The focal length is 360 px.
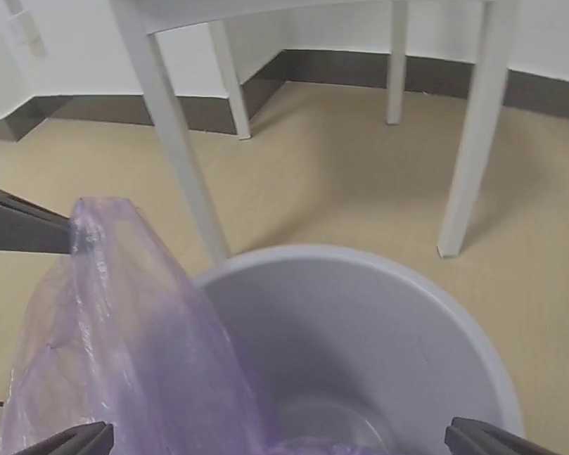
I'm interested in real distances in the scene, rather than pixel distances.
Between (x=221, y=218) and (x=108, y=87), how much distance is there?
1.843 ft

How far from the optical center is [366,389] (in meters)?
0.318

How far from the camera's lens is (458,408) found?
193mm

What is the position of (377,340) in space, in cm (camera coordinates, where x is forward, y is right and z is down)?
(26.1, 7.0, 8.4)

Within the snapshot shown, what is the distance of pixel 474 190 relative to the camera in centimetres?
42.1

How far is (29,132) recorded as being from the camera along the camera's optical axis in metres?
1.054

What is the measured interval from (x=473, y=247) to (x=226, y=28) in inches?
22.69

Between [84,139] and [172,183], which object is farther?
[84,139]

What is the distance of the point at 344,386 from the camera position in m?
0.336

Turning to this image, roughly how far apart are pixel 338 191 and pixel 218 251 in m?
0.253

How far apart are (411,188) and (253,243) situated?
293 mm

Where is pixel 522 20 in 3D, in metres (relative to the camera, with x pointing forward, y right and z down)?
(0.640, 0.511, -0.448)

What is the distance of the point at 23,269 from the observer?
2.010 feet

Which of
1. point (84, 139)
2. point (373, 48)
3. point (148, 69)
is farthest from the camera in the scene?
point (84, 139)

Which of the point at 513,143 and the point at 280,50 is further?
the point at 280,50

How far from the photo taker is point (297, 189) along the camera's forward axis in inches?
25.93

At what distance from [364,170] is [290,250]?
0.472 meters

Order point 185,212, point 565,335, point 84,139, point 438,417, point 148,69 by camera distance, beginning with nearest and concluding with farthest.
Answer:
point 438,417
point 148,69
point 565,335
point 185,212
point 84,139

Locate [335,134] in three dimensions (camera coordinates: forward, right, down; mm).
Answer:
(767, 110, -199)

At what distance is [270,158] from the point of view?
0.735 metres

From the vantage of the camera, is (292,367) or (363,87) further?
(363,87)

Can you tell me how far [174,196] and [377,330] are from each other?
54.2 cm

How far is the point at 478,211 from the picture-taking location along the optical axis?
0.564 m
